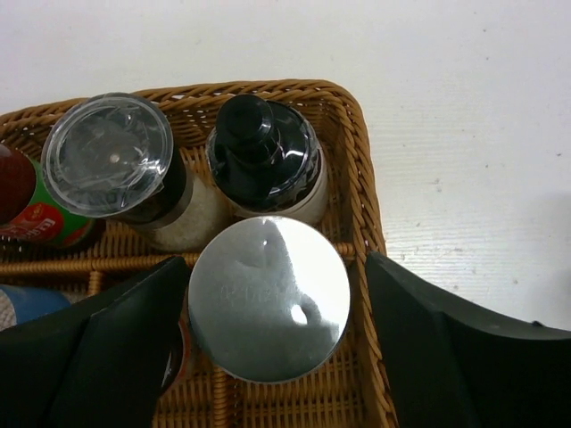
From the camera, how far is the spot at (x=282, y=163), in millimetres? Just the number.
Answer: 171
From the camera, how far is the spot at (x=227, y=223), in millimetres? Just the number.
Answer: 262
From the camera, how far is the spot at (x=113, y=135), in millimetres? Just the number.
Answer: 161
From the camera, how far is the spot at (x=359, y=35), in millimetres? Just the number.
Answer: 338
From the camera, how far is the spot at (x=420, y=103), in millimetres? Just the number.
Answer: 313
